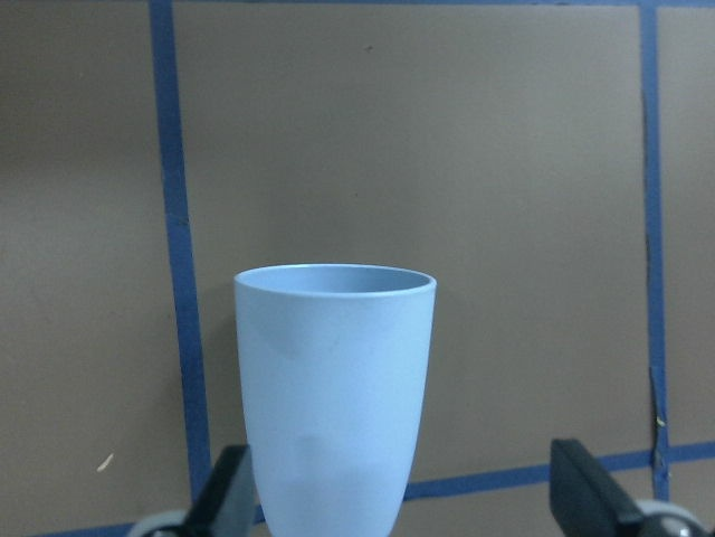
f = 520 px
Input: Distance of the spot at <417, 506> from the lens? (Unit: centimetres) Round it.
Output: 26 centimetres
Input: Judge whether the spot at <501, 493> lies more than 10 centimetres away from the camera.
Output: yes
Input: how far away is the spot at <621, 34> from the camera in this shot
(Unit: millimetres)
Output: 263 millimetres
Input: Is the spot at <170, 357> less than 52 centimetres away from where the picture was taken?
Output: yes
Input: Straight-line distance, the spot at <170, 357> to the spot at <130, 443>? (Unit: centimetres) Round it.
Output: 4 centimetres
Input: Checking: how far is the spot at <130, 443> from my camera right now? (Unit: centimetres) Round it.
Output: 23 centimetres
